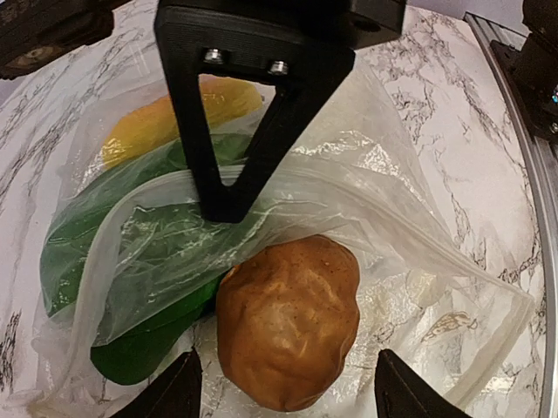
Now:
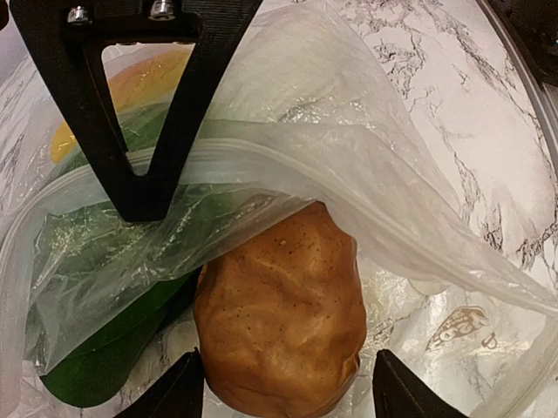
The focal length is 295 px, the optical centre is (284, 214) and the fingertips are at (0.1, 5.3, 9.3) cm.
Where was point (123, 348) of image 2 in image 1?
[168, 333]
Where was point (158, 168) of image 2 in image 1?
[245, 182]
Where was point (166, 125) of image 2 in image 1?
[254, 150]
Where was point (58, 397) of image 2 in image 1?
[101, 371]
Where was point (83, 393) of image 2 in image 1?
[124, 370]
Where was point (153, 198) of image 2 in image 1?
[235, 206]
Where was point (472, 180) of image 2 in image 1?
[465, 217]
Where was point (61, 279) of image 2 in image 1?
[137, 263]
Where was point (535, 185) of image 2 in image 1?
[518, 225]
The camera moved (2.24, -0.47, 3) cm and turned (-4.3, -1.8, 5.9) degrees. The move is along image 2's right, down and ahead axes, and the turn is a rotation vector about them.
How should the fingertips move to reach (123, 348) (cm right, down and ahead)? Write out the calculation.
In image 1: (168, 333)
Lens distortion: too large to triangulate
Estimated depth ≈ 10.4 cm
Right of the camera ≈ -6.9 cm
Down from the camera ≈ 5.7 cm
Offset = (right, down, depth) − fingertips = (-6.9, 5.7, 10.4) − (0.1, 5.3, 9.3) = (-7.0, 0.4, 1.1) cm
Is that point where the fingertips would close? no
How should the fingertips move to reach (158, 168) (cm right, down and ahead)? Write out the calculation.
In image 1: (245, 182)
Lens distortion: too large to triangulate
Estimated depth ≈ 8.0 cm
Right of the camera ≈ -3.7 cm
Down from the camera ≈ -1.3 cm
Offset = (right, down, depth) − fingertips = (-3.7, -1.3, 8.0) − (0.1, 5.3, 9.3) = (-3.8, -6.6, -1.3) cm
Is that point where the fingertips would close? no
